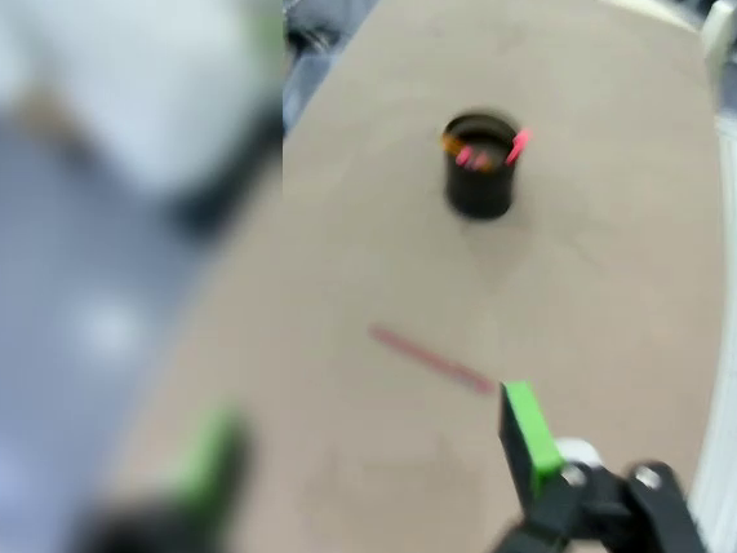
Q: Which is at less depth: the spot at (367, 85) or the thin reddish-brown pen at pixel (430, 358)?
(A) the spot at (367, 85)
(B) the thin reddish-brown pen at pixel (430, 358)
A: (B) the thin reddish-brown pen at pixel (430, 358)
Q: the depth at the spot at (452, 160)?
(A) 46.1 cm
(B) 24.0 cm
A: (A) 46.1 cm
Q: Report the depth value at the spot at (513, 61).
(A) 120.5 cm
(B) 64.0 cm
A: (B) 64.0 cm
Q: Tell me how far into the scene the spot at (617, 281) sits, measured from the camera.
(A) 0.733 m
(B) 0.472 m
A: (B) 0.472 m
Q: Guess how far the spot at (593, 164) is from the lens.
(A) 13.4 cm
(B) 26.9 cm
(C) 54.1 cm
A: (C) 54.1 cm
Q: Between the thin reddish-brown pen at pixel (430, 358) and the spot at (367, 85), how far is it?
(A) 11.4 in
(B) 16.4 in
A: (B) 16.4 in
